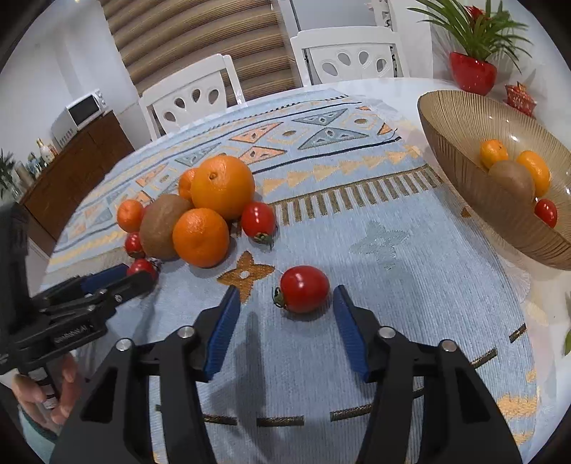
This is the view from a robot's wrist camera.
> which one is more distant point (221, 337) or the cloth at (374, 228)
cloth at (374, 228)
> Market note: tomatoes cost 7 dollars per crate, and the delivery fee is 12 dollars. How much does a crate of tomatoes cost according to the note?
A crate of tomatoes costs 7 dollars.
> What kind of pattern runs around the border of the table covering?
The border has geometric shapes such as triangles and diamonds, along with stripes.
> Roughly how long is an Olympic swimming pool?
An Olympic swimming pool is 50 metres long.
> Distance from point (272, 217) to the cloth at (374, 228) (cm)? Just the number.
7.7
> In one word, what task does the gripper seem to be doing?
Picking
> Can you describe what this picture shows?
Black gripper fingers reach over a patterned tablecloth scattered with round red, orange and brown produce, with a wooden bowl to the right and white chairs behind.
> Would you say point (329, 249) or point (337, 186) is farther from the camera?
point (337, 186)
